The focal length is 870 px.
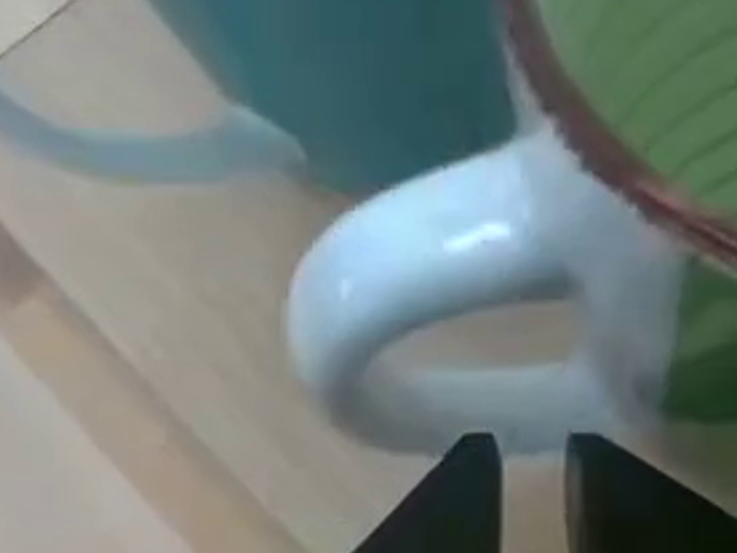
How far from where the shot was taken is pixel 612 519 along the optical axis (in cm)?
8.2

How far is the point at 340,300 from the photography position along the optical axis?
0.091 meters

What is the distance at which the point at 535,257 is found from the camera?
0.083 meters

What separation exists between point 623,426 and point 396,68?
0.080 m

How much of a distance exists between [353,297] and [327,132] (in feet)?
0.295

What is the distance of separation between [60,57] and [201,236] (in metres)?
0.133

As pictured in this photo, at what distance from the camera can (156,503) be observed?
8.61 inches

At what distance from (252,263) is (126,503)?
70mm

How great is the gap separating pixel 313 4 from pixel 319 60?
0.54 inches

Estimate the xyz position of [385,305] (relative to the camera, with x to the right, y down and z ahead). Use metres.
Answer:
(0.002, 0.003, 0.089)

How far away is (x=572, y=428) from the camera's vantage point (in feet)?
0.343

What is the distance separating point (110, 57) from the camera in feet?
0.990

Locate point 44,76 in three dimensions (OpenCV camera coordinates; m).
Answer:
(-0.109, -0.068, 0.307)

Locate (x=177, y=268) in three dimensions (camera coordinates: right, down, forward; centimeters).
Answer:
(-4.6, -0.2, 21.8)

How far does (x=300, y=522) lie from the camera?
206 mm

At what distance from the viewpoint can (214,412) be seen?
0.227 meters

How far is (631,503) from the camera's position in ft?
0.266
